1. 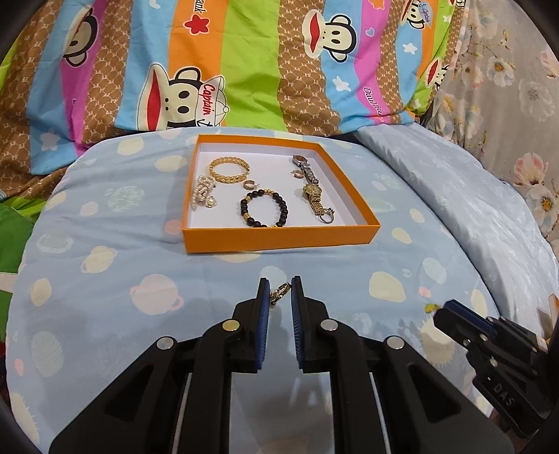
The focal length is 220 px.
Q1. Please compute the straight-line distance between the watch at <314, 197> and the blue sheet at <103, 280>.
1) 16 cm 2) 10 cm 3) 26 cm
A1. 3) 26 cm

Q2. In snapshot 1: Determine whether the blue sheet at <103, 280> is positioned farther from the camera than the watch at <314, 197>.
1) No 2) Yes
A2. 1) No

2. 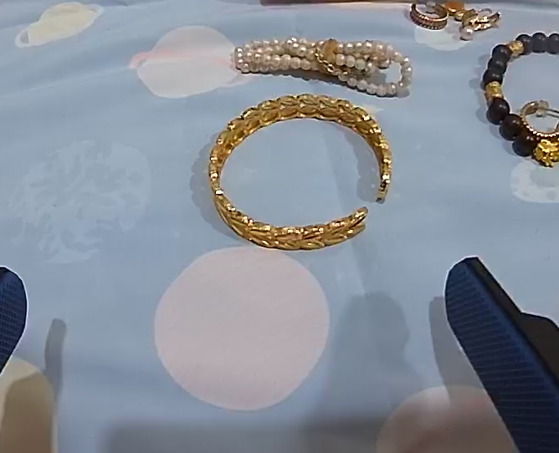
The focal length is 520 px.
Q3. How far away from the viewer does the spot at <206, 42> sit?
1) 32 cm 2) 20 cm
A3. 2) 20 cm

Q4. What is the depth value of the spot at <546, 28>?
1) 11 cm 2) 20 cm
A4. 2) 20 cm

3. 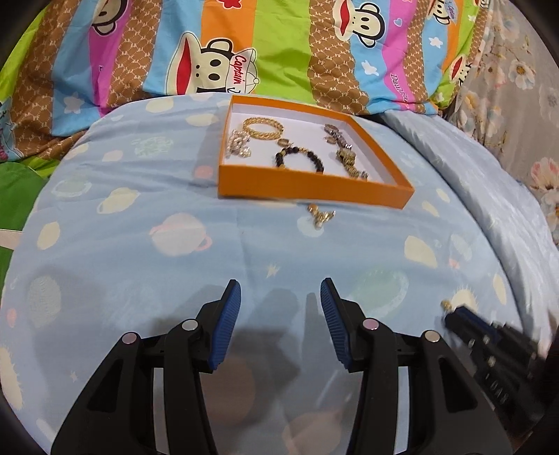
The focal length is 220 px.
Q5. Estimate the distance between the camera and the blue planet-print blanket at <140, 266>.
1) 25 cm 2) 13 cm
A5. 2) 13 cm

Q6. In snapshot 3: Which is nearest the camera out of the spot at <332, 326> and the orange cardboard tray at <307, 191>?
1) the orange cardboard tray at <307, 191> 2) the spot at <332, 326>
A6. 2) the spot at <332, 326>

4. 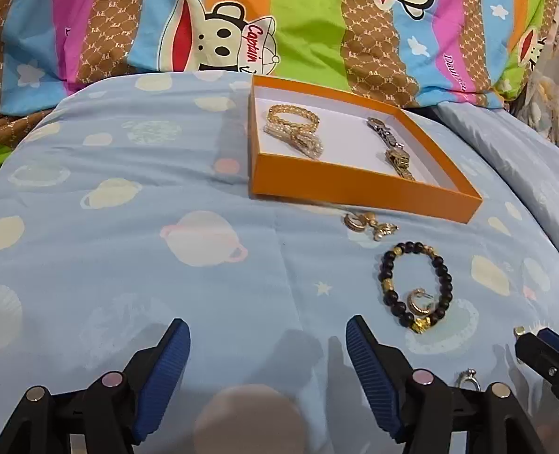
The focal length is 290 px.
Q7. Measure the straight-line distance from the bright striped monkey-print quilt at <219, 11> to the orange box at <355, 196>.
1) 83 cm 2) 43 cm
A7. 2) 43 cm

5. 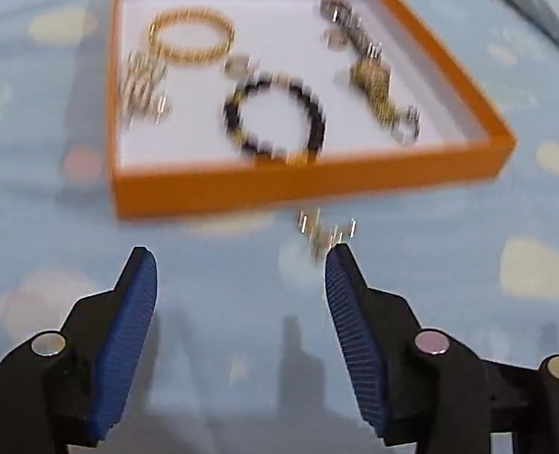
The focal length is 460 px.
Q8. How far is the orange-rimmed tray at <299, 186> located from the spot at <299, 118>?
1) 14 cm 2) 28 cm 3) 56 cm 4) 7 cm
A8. 4) 7 cm

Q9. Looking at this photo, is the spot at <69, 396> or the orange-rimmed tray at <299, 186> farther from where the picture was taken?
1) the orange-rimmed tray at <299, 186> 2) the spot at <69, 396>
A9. 1) the orange-rimmed tray at <299, 186>

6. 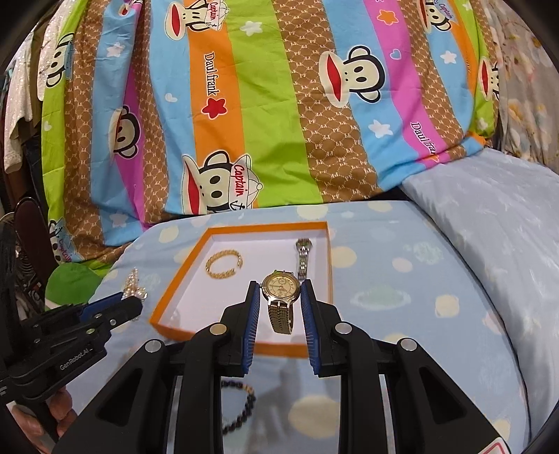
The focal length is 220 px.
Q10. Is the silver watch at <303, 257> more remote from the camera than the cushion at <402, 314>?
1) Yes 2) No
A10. 1) Yes

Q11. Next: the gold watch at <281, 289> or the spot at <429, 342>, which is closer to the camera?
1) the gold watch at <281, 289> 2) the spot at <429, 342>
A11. 1) the gold watch at <281, 289>

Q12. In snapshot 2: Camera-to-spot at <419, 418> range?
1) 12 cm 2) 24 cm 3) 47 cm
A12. 1) 12 cm

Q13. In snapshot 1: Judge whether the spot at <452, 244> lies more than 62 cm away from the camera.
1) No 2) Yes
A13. 1) No

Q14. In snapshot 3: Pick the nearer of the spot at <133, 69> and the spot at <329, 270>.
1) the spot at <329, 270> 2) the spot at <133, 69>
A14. 1) the spot at <329, 270>

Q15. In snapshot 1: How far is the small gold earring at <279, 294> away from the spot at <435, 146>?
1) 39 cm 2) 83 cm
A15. 2) 83 cm

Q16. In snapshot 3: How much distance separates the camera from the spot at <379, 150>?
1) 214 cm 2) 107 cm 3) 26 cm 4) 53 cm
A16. 3) 26 cm

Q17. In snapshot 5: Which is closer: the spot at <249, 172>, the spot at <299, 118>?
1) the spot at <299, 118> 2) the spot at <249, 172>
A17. 2) the spot at <249, 172>

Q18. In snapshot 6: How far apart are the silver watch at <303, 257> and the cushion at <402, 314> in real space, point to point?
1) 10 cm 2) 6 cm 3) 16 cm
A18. 3) 16 cm

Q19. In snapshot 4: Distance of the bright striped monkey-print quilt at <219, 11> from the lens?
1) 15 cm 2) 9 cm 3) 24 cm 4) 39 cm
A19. 4) 39 cm

